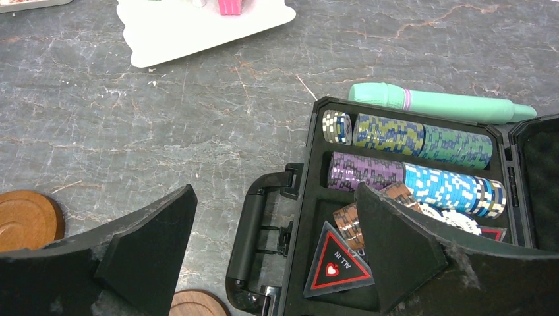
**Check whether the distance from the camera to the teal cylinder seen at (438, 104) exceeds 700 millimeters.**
no

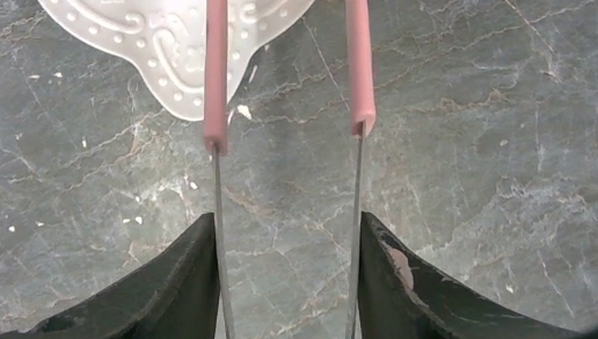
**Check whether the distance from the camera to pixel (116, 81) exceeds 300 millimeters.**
no

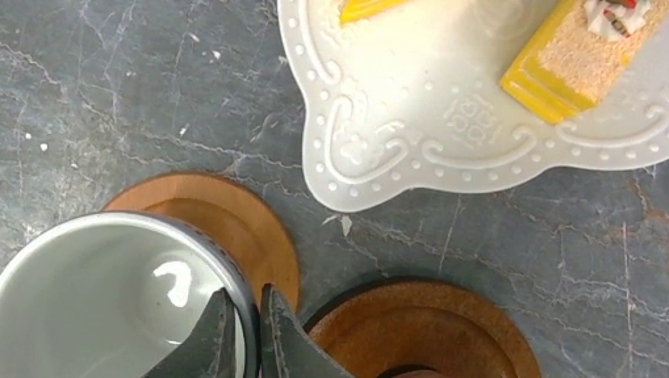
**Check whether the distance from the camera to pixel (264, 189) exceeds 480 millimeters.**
no

